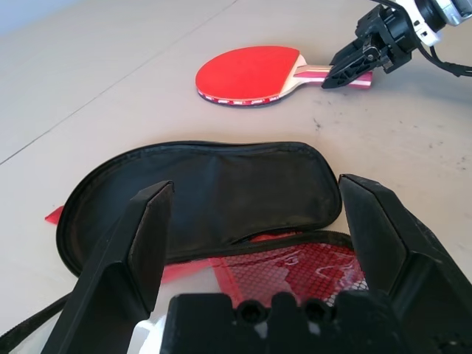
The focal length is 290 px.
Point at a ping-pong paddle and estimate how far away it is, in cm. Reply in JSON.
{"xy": [251, 75], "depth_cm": 43.1}
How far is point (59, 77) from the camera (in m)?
0.535
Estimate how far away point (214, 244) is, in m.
0.251
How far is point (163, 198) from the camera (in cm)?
11.0
